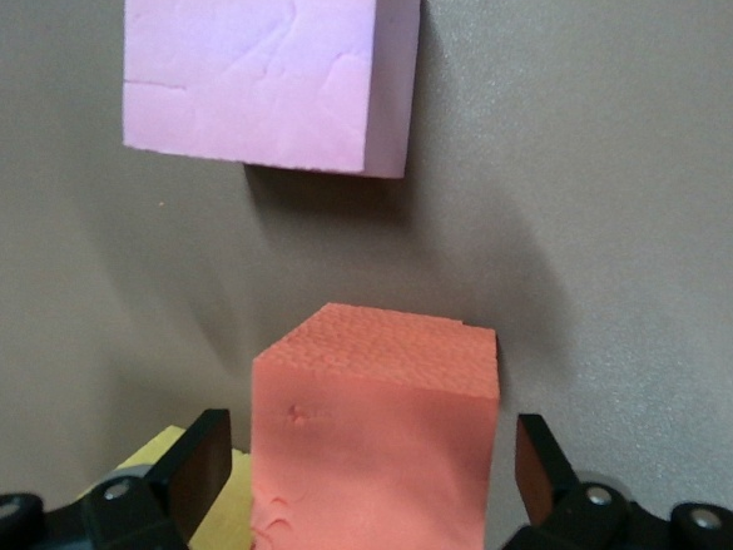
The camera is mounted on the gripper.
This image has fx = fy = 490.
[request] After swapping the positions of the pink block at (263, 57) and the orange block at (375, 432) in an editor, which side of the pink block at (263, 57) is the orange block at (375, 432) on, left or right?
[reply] Left
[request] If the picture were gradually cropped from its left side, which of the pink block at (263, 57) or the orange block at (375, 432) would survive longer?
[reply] The orange block
